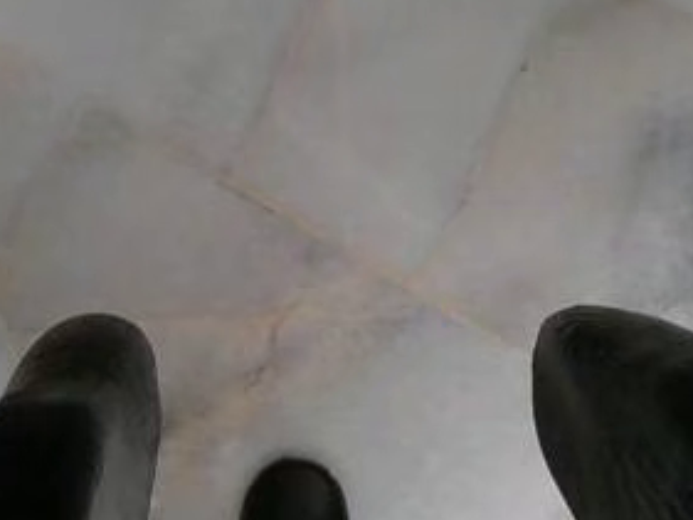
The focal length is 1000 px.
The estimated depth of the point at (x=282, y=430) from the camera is 25.7 in.
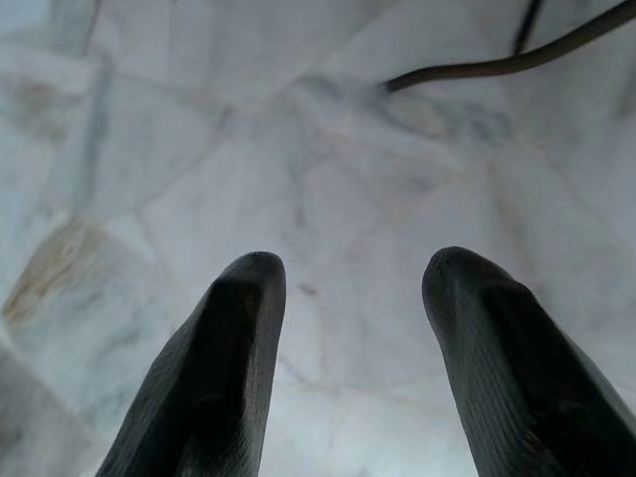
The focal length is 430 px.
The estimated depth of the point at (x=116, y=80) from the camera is 36.4 in.
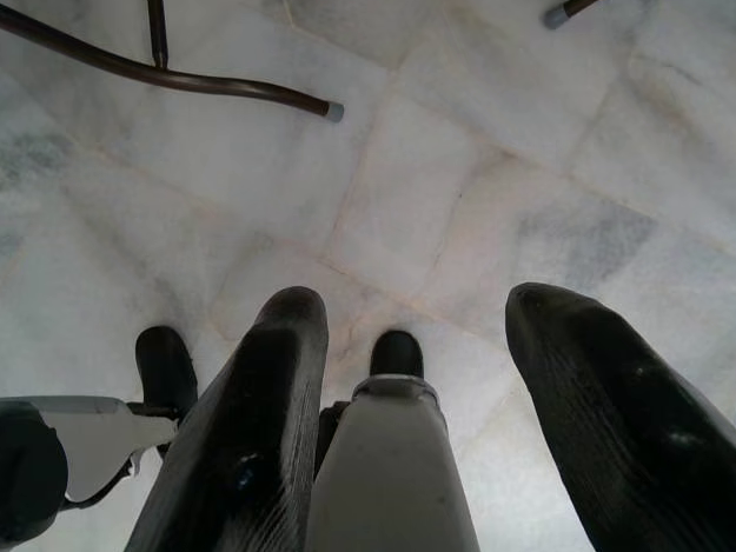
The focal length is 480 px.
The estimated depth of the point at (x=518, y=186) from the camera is 25.8 in.
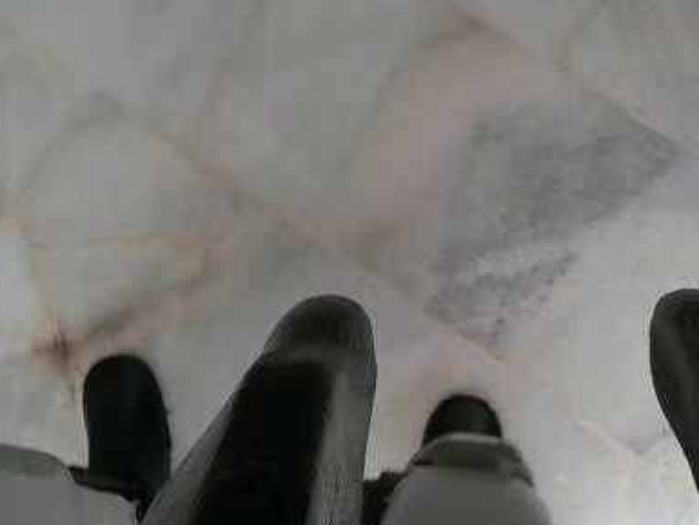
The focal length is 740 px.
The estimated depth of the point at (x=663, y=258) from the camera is 24.5 in.
